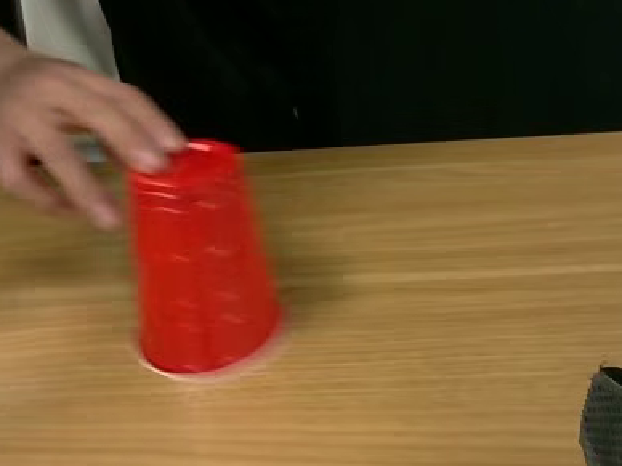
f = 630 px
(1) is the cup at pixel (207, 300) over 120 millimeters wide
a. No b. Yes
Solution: a
